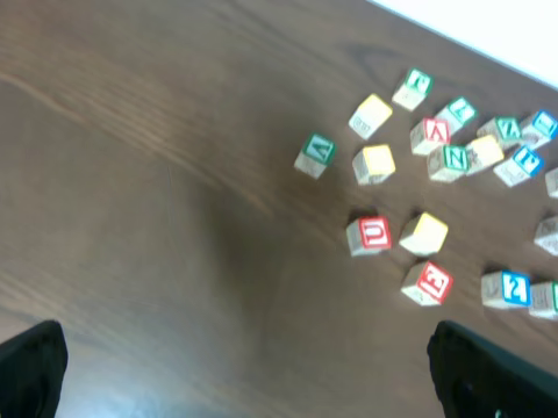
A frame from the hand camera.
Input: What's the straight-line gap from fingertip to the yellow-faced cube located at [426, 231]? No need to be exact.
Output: 13 in in a straight line.
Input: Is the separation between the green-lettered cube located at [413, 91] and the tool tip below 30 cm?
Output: no
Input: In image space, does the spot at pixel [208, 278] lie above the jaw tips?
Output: Yes.
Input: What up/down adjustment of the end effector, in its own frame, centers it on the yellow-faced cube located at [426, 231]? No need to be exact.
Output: You'd move 4 in down.
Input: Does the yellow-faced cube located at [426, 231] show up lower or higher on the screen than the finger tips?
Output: In the camera image, the yellow-faced cube located at [426, 231] appears higher than the finger tips.
